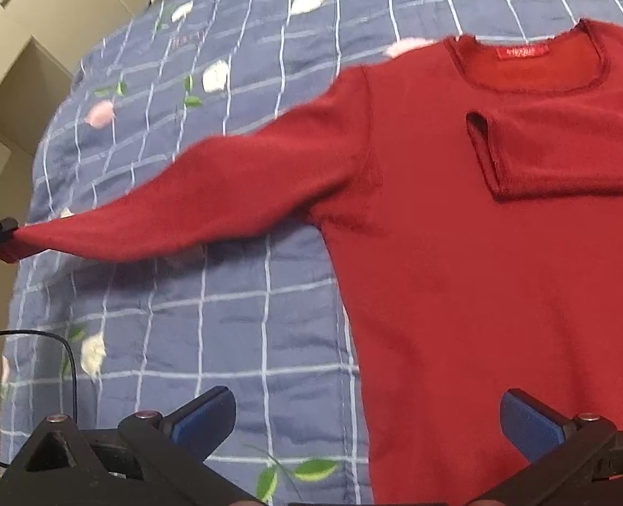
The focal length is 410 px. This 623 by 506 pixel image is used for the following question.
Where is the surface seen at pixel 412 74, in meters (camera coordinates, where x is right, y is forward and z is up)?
(0.091, 0.362, 0.174)

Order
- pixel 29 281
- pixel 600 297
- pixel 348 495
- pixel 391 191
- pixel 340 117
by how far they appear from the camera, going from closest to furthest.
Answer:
pixel 600 297 → pixel 348 495 → pixel 391 191 → pixel 340 117 → pixel 29 281

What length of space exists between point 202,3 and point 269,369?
2.048 ft

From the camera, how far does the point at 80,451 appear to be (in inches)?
2.66

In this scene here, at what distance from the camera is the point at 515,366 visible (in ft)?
0.715

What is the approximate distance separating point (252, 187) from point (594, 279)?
27.8 centimetres

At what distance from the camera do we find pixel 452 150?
31.2 centimetres

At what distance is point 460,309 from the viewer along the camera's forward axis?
253 mm

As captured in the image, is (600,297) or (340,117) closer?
(600,297)

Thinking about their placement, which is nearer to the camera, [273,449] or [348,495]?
[348,495]

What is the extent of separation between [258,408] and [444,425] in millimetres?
139

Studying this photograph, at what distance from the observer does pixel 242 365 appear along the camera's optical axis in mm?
312

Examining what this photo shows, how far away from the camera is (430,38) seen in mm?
385

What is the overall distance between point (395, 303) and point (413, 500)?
13.2 cm

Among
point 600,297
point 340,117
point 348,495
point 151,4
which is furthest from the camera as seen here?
point 151,4

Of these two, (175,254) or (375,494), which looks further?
(175,254)

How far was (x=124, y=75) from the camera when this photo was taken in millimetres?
567

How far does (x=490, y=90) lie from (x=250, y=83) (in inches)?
10.71

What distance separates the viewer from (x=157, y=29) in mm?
613

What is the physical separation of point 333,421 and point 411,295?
0.340 feet

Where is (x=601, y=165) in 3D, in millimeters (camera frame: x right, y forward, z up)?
(212, 247, 72)

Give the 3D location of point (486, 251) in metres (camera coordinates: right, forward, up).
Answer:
(0.119, 0.264, 0.002)

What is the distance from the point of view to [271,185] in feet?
1.147
